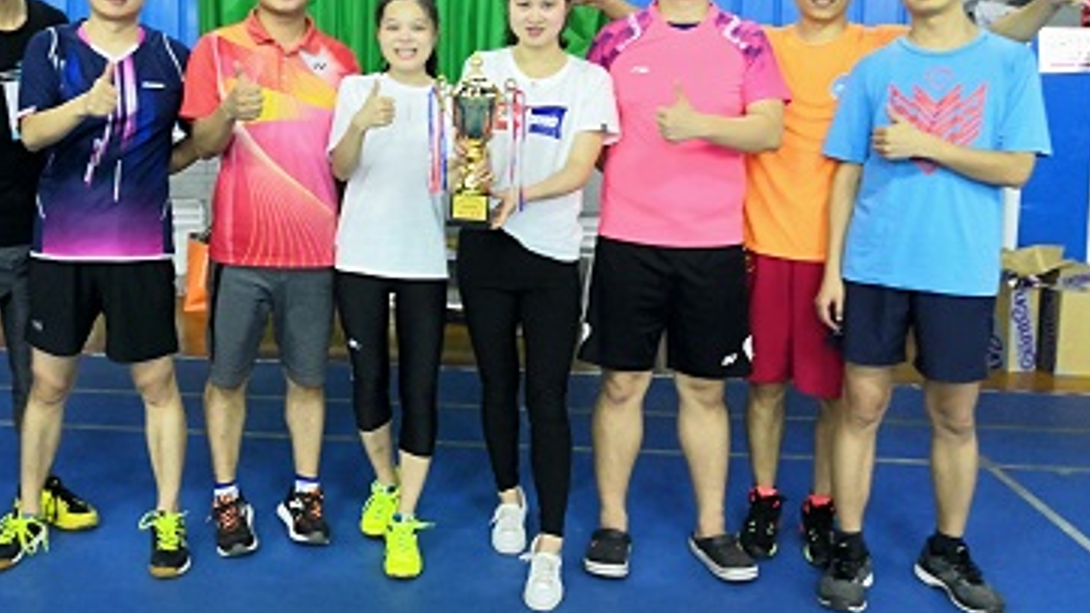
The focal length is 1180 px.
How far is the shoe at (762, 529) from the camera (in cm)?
339.0
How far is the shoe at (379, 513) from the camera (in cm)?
350.0
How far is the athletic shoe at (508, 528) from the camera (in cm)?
339.1
